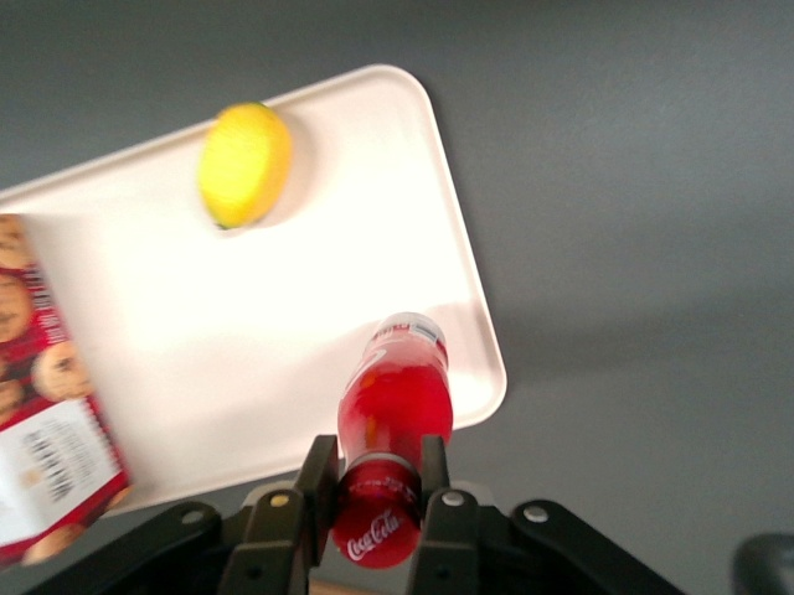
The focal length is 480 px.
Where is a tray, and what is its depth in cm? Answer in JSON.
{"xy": [221, 340], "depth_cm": 35.6}
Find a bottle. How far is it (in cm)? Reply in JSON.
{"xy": [395, 403], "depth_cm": 18.3}
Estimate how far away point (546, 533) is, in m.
0.094
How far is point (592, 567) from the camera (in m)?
0.084
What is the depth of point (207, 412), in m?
0.366
